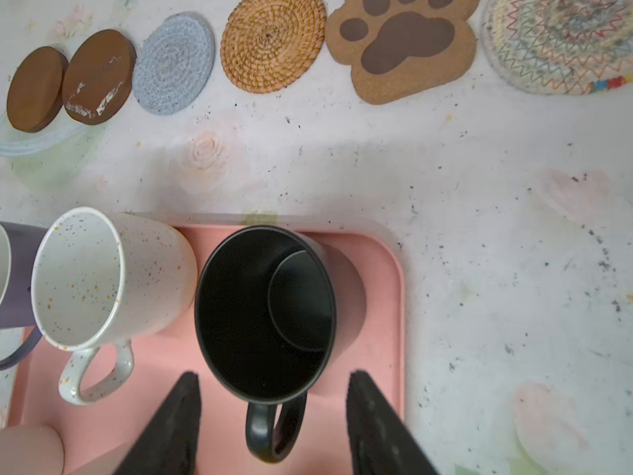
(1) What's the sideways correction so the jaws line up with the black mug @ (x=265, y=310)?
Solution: Left 0.3 cm.
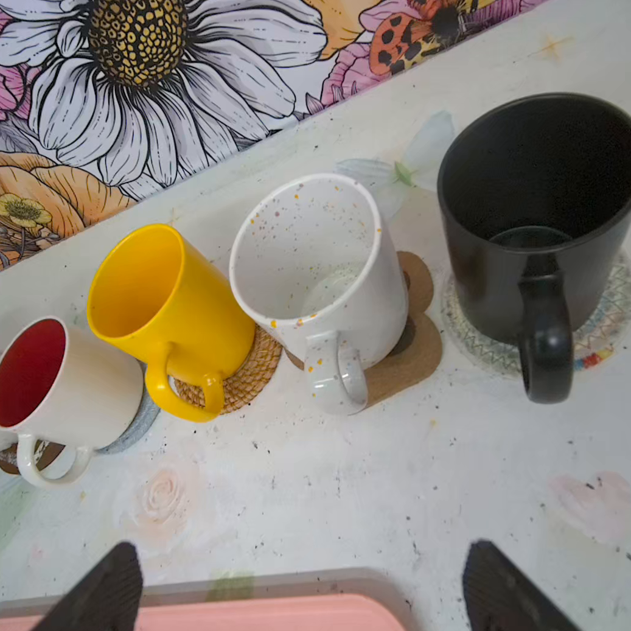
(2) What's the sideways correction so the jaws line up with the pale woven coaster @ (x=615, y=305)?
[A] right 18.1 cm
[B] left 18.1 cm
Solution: A
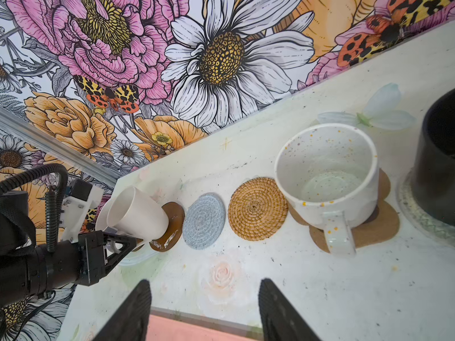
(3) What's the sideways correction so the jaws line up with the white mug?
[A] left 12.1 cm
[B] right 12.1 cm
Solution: A
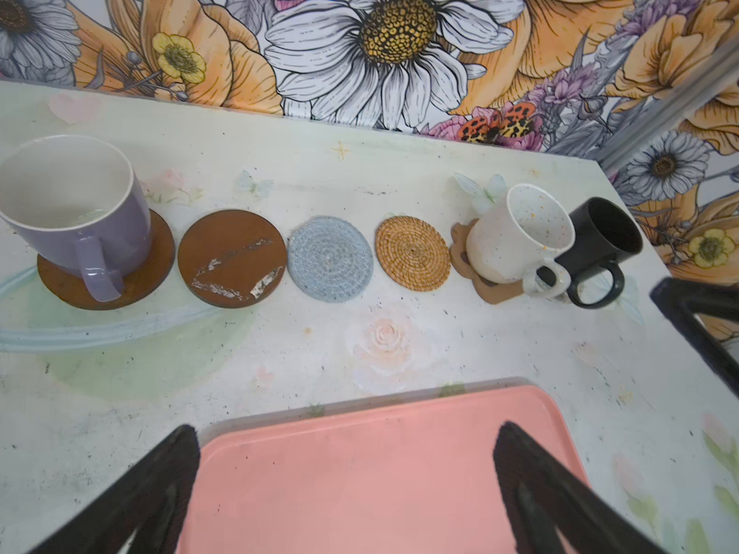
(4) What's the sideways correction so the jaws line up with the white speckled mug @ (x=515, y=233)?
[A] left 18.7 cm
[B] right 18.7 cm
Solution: B
